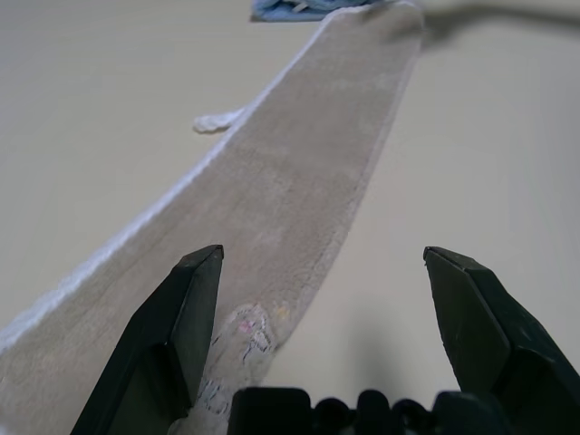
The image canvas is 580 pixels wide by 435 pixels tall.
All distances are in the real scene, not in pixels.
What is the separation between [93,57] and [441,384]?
19.18 inches

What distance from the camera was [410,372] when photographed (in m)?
0.164

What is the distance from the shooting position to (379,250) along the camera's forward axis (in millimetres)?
211

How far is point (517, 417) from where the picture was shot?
7.6 centimetres

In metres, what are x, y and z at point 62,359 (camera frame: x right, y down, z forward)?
(-0.112, 0.067, 0.177)

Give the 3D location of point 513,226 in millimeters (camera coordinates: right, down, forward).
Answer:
(137, 2, 217)

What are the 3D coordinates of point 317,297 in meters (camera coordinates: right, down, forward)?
(0.015, 0.040, 0.193)

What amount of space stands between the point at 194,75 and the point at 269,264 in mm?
266

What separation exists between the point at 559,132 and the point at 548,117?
2.2 cm

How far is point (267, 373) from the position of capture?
16.7cm

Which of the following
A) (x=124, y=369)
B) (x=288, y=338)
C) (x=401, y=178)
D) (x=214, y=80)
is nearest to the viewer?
(x=124, y=369)

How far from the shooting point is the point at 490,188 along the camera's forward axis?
0.240 metres

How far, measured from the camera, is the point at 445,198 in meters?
0.236

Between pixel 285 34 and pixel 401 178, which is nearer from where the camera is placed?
pixel 401 178

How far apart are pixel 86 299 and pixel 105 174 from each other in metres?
0.113

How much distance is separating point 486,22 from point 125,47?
0.442m

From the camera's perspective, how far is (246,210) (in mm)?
230

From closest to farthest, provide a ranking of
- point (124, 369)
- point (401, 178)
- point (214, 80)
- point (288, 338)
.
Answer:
point (124, 369), point (288, 338), point (401, 178), point (214, 80)

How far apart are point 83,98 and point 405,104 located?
0.314 meters

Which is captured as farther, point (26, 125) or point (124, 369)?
point (26, 125)

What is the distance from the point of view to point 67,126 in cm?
32.5

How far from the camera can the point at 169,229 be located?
22.2 cm

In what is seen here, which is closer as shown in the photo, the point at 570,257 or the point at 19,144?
the point at 570,257
